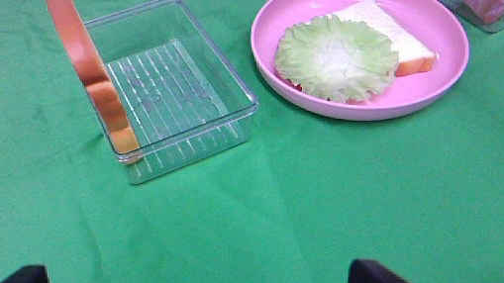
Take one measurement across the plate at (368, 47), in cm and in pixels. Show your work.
Actual size ≈ 20.8 cm
Endpoints: (252, 47), (468, 47)
Size in pixels = 468 - 252 = 216 px
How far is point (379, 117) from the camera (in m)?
0.449
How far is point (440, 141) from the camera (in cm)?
44.5
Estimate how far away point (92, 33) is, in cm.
52.1
